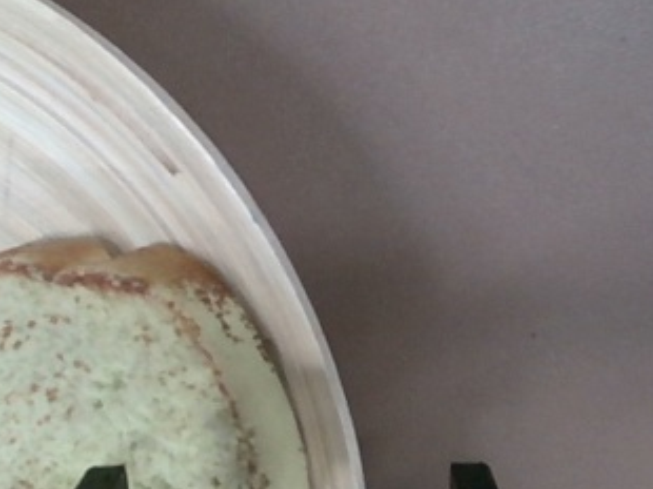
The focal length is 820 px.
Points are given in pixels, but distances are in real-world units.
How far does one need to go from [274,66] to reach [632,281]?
0.354 feet

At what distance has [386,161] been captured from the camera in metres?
0.212

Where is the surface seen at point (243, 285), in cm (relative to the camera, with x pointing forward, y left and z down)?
(18.3, 1.8, 0.9)

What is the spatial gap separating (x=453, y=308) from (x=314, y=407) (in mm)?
53

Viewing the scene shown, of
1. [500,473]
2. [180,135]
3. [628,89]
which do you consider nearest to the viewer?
[180,135]

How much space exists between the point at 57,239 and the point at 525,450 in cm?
13.2

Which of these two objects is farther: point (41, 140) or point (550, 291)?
point (550, 291)

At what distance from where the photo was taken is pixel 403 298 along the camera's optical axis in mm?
217

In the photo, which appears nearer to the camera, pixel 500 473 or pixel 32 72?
pixel 32 72

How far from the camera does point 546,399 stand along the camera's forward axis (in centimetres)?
21.6

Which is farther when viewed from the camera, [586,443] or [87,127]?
[586,443]

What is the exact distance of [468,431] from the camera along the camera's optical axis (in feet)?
0.724

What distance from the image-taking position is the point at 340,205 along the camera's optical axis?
0.709 feet

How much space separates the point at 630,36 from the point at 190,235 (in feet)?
0.386

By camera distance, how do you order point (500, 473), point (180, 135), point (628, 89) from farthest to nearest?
point (500, 473) → point (628, 89) → point (180, 135)

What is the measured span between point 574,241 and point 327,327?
6.9 cm

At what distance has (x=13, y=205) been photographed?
7.94 inches

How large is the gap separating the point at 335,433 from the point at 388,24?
0.335 ft

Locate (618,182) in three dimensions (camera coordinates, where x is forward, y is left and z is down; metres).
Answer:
(0.204, -0.074, -0.016)

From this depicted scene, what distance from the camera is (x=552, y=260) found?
0.688ft

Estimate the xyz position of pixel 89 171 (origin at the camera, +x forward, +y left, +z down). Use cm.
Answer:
(18.9, 5.5, -1.7)

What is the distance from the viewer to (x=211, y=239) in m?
0.182

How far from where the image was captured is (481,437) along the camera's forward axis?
221 mm
